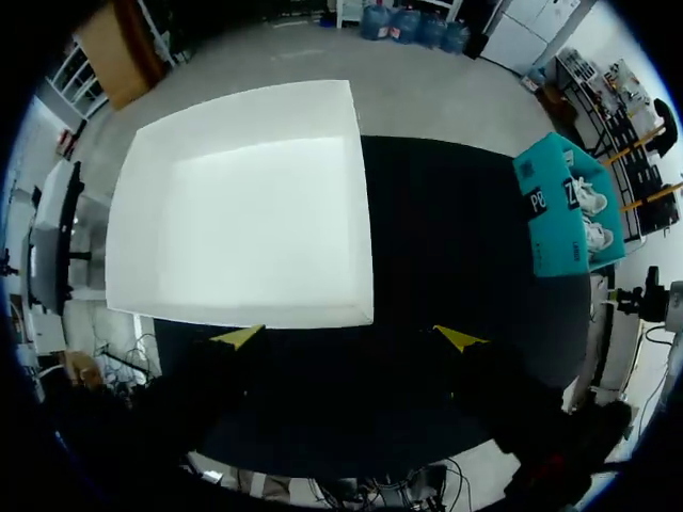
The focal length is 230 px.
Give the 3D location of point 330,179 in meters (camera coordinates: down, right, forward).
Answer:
(-0.117, -0.027, 0.358)

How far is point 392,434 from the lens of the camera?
310 mm

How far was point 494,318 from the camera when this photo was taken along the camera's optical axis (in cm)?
35.4

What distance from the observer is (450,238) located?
36.9cm

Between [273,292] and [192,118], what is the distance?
0.30 m

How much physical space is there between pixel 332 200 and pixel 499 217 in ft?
1.12

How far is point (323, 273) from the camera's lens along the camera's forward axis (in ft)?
1.11

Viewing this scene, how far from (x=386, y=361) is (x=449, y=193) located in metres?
0.32

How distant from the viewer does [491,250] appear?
14.67 inches

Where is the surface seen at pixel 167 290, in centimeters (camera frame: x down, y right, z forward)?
(7.3, -32.9, 30.9)

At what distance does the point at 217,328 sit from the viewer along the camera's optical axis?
31.9 centimetres

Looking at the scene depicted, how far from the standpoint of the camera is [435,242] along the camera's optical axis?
0.37 meters

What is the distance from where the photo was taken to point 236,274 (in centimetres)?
32.8

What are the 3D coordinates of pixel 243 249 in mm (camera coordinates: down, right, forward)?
(-3, -165, 334)

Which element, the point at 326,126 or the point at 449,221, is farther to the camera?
the point at 449,221

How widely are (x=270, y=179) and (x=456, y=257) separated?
347 mm

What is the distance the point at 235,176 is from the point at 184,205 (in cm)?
11.5

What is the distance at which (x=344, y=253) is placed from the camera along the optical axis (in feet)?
1.13

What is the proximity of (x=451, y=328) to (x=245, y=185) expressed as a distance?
433 millimetres

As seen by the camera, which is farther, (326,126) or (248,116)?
(326,126)

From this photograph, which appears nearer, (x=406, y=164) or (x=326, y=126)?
(x=326, y=126)
